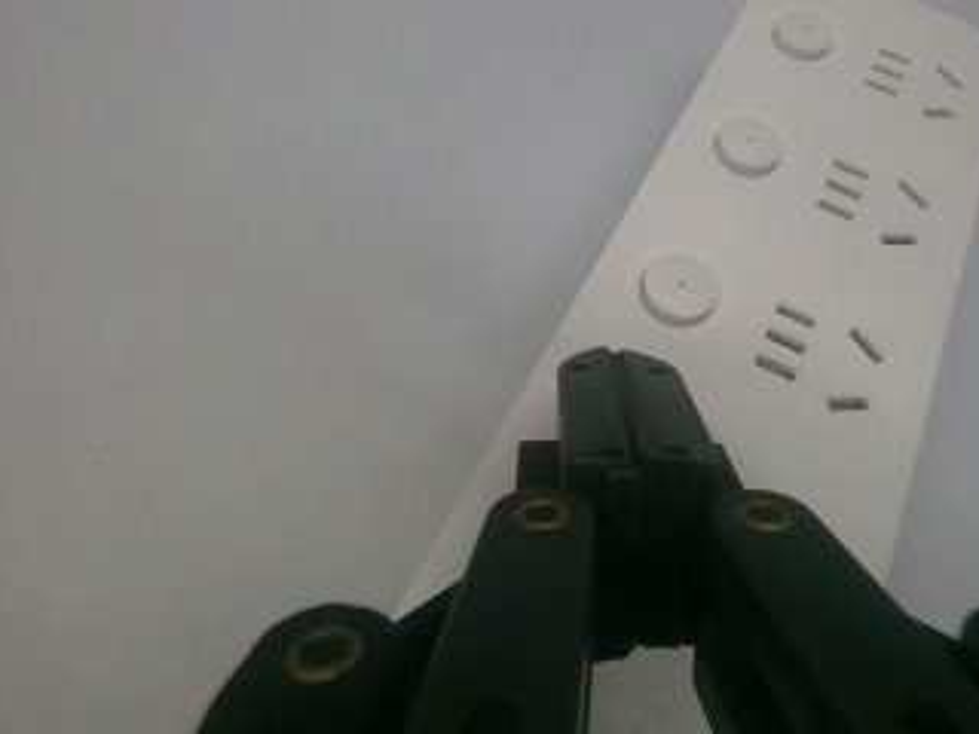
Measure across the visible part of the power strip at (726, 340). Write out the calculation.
Physical span ≈ 6.8 cm
Edges: (596, 266), (915, 447)
Span in pixels = √((915 − 596)² + (447 − 266)²) = 367 px
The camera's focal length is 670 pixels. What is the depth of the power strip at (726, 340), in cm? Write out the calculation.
Distance from the camera = focal length × physical span / span in pixels = 670 × 6.8 / 367 = 12.4 cm
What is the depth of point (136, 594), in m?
0.124
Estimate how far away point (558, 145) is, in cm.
18.5
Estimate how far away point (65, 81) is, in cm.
17.9
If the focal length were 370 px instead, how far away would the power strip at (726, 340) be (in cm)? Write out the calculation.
Distance from the camera = focal length × physical span / span in pixels = 370 × 6.8 / 367 = 6.9 cm
